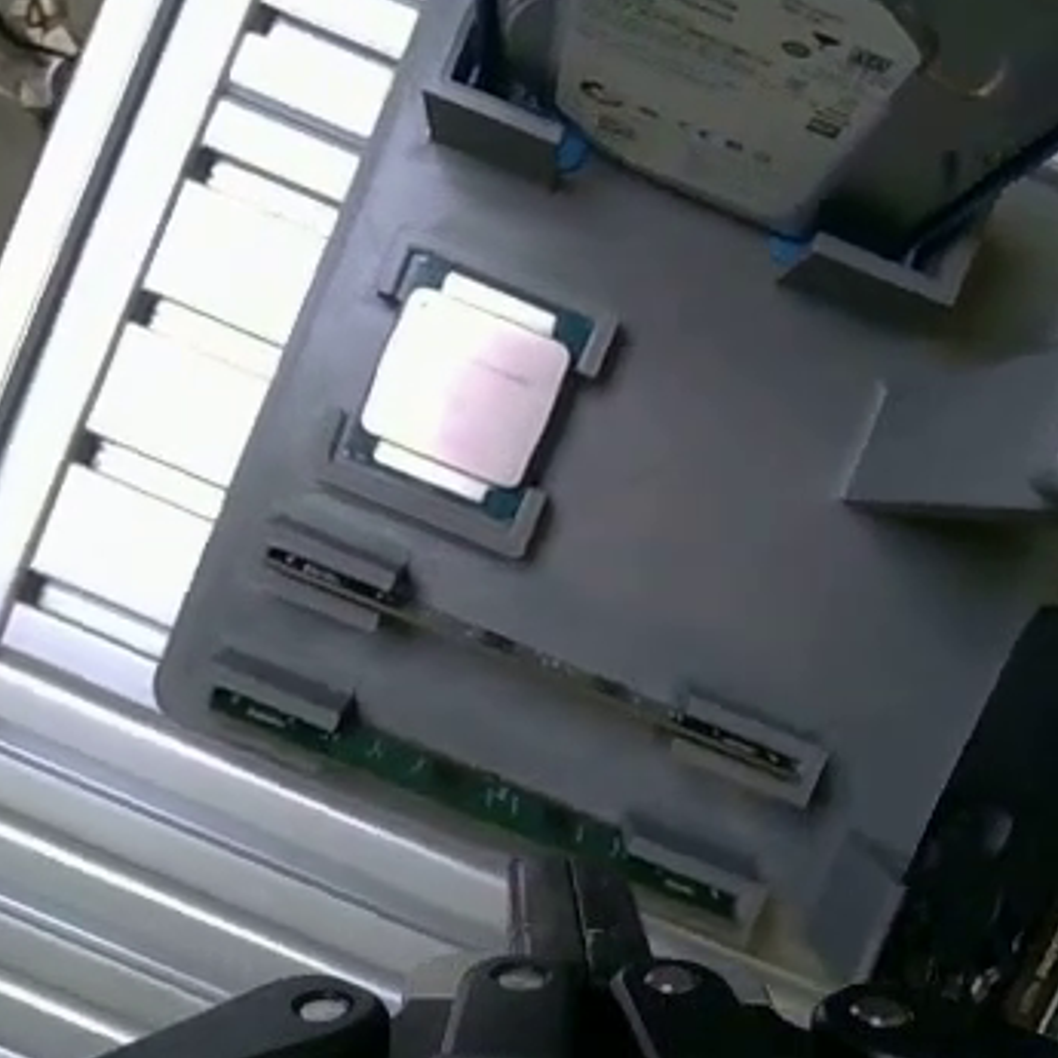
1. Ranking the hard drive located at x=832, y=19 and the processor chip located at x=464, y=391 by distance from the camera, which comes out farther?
processor chip
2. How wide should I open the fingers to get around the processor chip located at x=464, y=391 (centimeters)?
4.3
